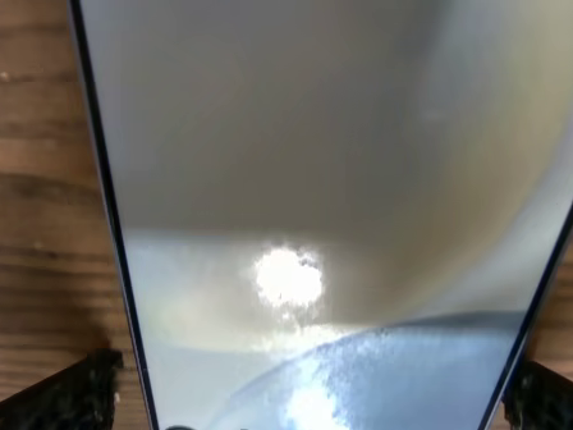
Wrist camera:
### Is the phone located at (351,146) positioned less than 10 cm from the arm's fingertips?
yes

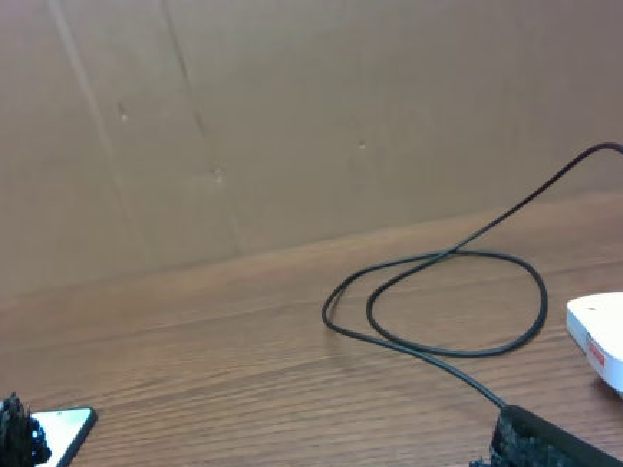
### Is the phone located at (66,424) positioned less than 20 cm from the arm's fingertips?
no

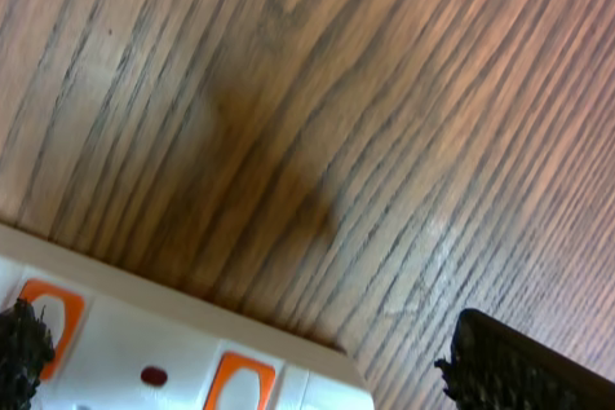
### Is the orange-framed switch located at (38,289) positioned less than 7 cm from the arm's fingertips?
yes

